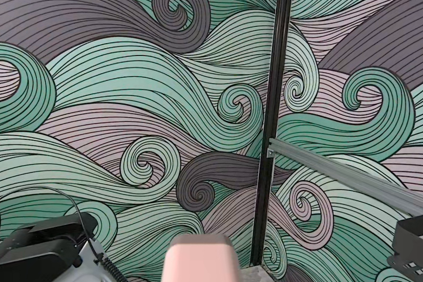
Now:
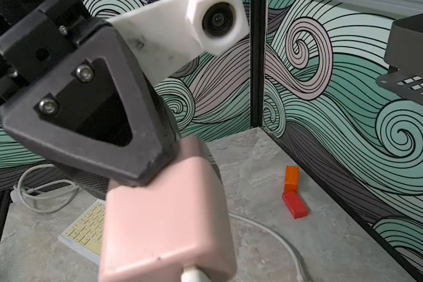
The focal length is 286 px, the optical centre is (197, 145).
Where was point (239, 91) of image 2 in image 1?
[243, 229]
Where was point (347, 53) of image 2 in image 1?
[347, 218]
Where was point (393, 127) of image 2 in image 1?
out of view
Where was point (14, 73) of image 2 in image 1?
moved
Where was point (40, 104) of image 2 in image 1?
moved
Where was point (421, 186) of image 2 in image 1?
out of view
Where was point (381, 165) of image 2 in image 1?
out of view
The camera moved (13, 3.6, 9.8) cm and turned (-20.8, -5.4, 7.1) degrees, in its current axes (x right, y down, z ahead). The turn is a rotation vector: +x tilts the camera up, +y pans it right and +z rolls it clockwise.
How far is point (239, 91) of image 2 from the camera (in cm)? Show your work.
In image 1: (243, 229)
Lens distortion: small, but non-square pixels can throw off triangulation
Estimated depth: about 88.0 cm
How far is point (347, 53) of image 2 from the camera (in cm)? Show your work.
In image 1: (347, 218)
Lens distortion: small, but non-square pixels can throw off triangulation
Estimated depth: about 55.0 cm
